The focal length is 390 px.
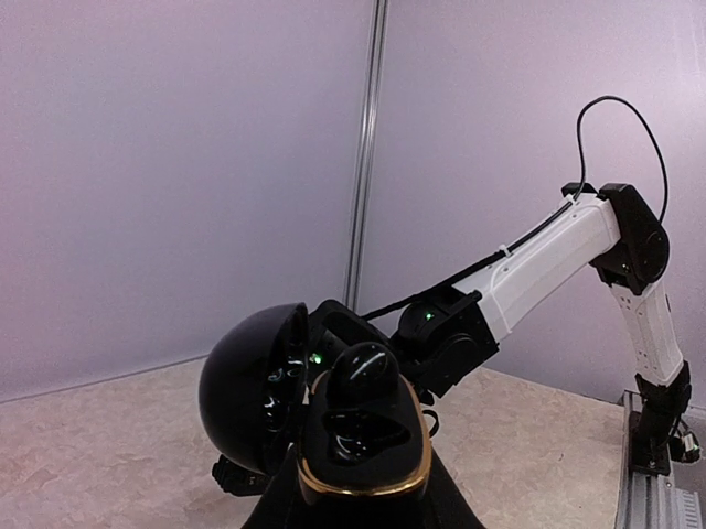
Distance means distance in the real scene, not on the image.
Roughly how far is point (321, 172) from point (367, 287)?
13.18 inches

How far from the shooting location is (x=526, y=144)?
0.762m

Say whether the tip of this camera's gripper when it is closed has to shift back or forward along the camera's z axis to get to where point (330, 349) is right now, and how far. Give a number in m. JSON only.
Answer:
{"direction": "forward", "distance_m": 0.194}

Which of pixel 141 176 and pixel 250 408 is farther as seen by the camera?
pixel 141 176

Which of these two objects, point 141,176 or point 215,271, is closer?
point 141,176

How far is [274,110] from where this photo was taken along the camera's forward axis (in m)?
0.757

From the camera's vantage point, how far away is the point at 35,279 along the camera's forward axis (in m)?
0.448

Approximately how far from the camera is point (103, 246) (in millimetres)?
534

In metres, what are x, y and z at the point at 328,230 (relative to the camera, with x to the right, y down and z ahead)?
(-0.065, -0.086, 0.966)

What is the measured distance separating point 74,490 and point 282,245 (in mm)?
646

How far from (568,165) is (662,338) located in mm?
447

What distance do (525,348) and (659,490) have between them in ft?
1.546

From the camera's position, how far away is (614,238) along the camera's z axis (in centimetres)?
34.1

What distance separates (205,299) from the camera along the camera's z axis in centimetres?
71.4

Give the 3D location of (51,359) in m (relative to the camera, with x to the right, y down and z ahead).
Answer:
(-0.485, 0.151, 0.479)

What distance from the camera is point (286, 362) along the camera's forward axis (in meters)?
0.087

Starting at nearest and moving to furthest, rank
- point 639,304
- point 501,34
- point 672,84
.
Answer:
point 639,304, point 672,84, point 501,34

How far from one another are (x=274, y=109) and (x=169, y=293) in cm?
42.4

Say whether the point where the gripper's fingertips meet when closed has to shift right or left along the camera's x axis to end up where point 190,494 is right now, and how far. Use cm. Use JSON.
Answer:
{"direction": "left", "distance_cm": 17.6}

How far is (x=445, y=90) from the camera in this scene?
86.5cm

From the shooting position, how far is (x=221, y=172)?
689 mm

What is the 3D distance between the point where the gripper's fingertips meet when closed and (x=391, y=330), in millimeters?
923

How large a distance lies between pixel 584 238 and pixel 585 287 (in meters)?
0.464

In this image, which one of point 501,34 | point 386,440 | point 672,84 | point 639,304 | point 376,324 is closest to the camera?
point 386,440

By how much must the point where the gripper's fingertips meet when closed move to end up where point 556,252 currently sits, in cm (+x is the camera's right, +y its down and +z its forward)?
(18.7, -6.2, 23.7)

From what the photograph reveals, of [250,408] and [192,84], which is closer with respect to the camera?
[250,408]

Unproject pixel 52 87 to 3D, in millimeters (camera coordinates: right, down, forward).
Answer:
(-443, -261, 408)
